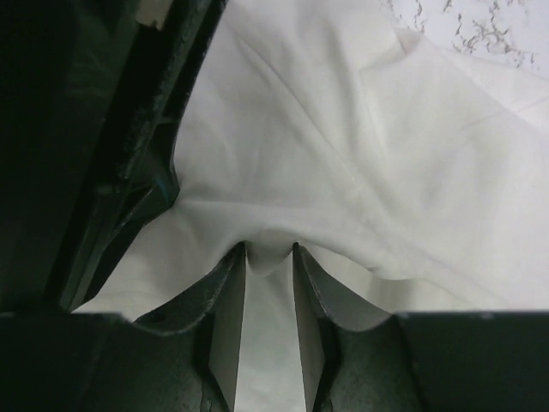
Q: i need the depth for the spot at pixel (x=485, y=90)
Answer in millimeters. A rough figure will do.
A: Somewhere near 172 millimetres.
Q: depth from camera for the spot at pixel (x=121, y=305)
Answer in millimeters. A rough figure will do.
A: About 163 millimetres.
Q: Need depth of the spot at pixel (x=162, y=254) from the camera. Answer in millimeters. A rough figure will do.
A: 166 millimetres.
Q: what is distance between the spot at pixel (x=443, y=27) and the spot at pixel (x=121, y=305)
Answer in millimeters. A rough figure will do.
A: I'd say 221 millimetres.
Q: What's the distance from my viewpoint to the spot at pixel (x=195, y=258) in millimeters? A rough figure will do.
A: The spot at pixel (x=195, y=258) sits about 164 millimetres away.
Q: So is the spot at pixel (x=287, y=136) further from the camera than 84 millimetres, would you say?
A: Yep.
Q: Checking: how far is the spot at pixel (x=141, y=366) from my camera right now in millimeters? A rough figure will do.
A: Its depth is about 42 millimetres.
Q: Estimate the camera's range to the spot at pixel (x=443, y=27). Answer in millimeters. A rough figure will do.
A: The camera is 179 millimetres from the spot at pixel (x=443, y=27).
